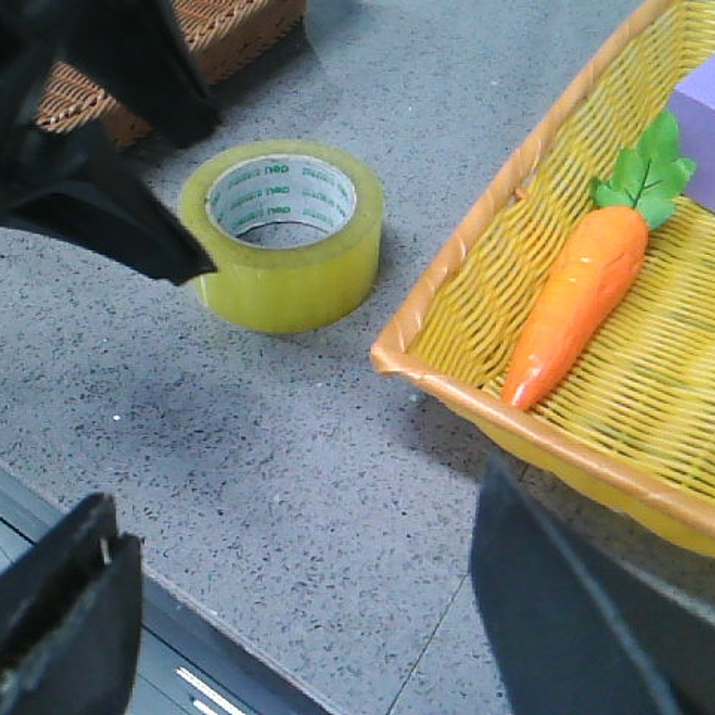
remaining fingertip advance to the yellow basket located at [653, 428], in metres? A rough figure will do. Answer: I'd say 0.21 metres.
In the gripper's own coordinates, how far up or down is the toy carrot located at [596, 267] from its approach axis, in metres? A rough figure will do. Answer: The up/down move of the end effector in its own frame that lines it up with the toy carrot located at [596, 267] is 0.02 metres down.
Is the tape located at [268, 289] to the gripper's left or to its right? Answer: I'd say left.
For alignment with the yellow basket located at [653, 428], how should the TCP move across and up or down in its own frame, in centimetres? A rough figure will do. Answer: It's 16 centimetres right and 9 centimetres down in the gripper's frame.
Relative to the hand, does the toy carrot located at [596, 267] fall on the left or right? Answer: The toy carrot located at [596, 267]? right.
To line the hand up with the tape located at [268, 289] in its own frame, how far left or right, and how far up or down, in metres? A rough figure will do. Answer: The sideways and vertical offset from the gripper's axis to the tape located at [268, 289] is 0.01 metres left and 0.04 metres down.
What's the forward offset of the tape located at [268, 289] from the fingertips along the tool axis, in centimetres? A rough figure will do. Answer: Looks like 26 centimetres.
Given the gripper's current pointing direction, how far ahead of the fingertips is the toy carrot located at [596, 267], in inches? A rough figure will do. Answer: About 10 inches.
